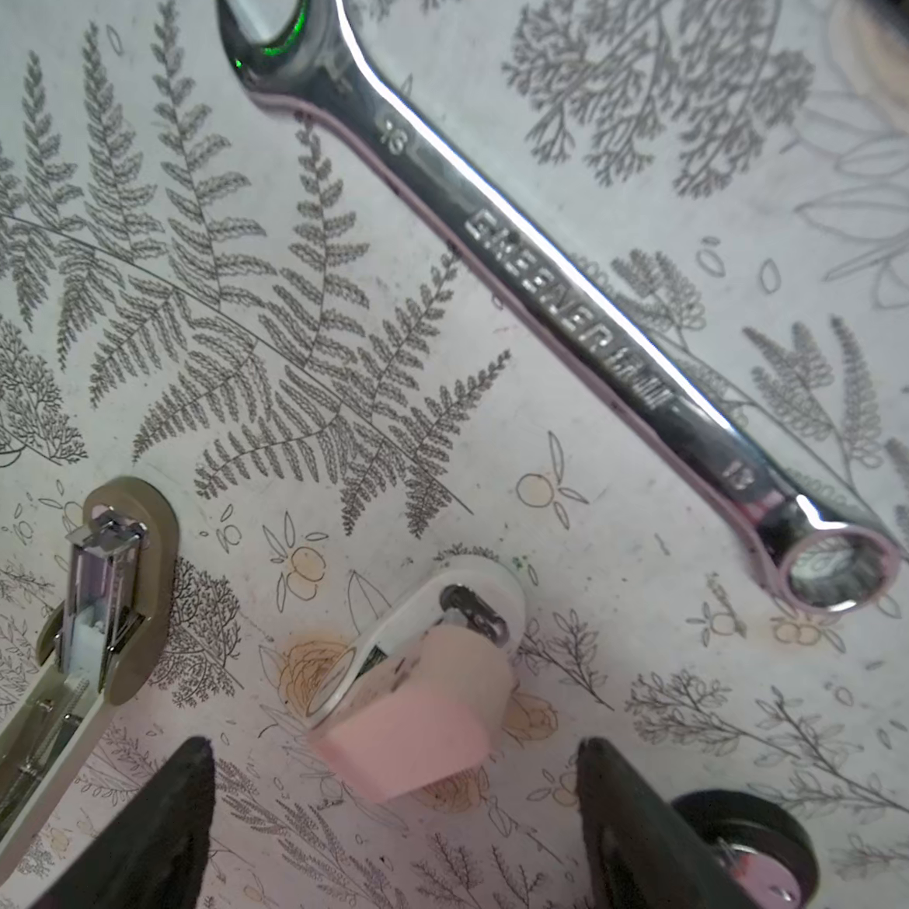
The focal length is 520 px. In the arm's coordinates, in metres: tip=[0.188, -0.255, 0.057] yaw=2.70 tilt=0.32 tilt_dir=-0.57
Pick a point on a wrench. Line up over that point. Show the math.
Wrench: pixel (828, 557)
Going straight down, the gripper lands at: (414, 712)
Error right in the picture: about 0.076 m
Error up in the picture: about 0.026 m
Picture right, in the arm's axes = (cos(yaw), sin(yaw)) = (cos(2.70), sin(2.70)) = (-0.904, 0.427)
Picture up, in the arm's axes = (-sin(yaw), cos(yaw)) = (-0.427, -0.904)
Move = error right * picture right + error up * picture up = 0.076 * (-0.904, 0.427) + 0.026 * (-0.427, -0.904) = (-0.080, 0.009) m
Goal = tip + move = (0.188, -0.255) + (-0.080, 0.009) = (0.108, -0.246) m
Distance to move = sqrt((-0.080)^2 + 0.009^2) = 0.081 m
Lined up before the move (within 0.02 m)? 0.081 >= 0.02, so no
